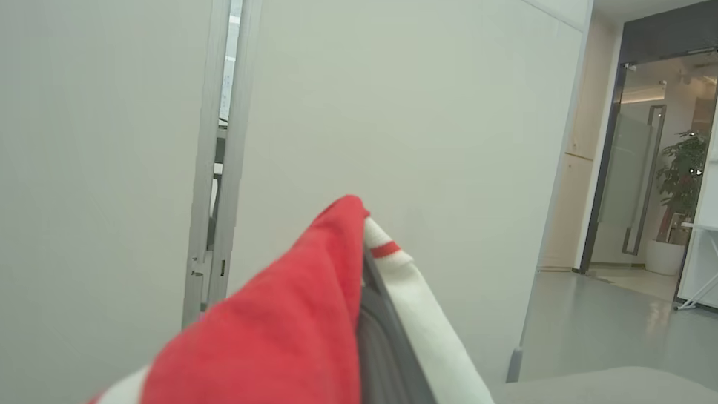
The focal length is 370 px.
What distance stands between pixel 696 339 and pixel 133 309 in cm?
317.8

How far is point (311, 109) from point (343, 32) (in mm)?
182

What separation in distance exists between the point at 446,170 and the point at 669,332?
8.264 feet

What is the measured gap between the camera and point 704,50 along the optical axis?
3.496 metres

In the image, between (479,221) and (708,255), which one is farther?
(708,255)

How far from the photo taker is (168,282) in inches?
26.12

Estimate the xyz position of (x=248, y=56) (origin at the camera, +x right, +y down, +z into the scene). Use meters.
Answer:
(-0.215, -0.282, 0.689)

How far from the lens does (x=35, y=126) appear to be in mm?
533

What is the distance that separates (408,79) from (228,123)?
0.437 m

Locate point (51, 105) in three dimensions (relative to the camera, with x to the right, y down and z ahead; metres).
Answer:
(-0.503, -0.159, 0.541)

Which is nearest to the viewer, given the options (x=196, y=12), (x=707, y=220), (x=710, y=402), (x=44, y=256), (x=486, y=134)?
(x=44, y=256)

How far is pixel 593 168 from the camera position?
4.094 metres

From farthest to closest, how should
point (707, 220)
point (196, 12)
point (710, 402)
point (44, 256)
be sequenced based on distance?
point (707, 220), point (710, 402), point (196, 12), point (44, 256)

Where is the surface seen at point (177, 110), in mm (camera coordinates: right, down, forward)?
(-333, -169, 639)

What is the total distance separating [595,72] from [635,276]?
218.8 cm

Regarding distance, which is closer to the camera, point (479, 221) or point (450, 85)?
point (450, 85)

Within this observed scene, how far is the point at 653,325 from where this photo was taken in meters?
2.569

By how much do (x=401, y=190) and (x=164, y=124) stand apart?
1.788ft

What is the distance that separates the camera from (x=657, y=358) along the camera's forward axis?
2.046 m

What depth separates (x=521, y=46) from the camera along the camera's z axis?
1.053 meters

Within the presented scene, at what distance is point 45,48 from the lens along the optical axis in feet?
1.724

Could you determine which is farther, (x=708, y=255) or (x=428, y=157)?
(x=708, y=255)

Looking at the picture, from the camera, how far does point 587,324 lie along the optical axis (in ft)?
7.968
